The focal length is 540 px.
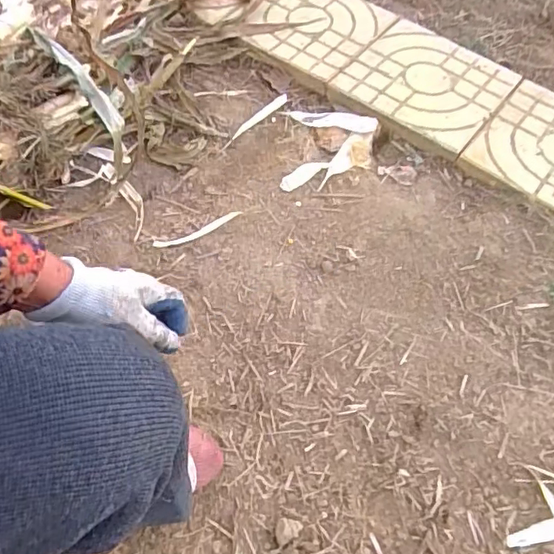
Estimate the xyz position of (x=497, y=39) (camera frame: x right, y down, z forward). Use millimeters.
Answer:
(493, -530, 1218)

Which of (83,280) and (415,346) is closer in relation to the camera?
(83,280)

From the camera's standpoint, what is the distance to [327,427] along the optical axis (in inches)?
28.69

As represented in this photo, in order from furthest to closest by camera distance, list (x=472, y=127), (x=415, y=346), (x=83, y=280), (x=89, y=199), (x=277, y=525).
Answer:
(x=472, y=127), (x=89, y=199), (x=415, y=346), (x=277, y=525), (x=83, y=280)

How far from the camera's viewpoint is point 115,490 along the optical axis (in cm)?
27.9

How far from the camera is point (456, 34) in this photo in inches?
48.15

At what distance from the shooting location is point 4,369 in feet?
0.912

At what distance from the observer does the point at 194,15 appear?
116.4 cm

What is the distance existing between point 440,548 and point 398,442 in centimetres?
13.2

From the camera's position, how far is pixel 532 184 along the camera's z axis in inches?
38.78

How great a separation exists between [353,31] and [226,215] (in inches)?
21.75

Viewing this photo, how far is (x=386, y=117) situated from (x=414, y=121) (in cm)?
5.4

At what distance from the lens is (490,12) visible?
4.172ft

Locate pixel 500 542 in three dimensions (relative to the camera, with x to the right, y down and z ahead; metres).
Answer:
(0.274, 0.327, 0.675)

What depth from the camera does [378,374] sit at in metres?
0.782

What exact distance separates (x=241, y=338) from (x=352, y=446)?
0.212 meters

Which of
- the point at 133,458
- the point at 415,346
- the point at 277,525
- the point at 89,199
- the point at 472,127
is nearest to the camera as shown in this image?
the point at 133,458

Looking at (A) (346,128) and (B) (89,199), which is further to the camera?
(A) (346,128)

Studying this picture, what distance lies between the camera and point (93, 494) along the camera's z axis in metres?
0.274

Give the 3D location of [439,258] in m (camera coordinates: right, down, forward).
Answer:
(0.274, -0.032, 0.918)

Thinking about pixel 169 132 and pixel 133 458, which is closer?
pixel 133 458

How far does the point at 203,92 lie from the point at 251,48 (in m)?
0.153

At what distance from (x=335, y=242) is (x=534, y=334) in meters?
0.340
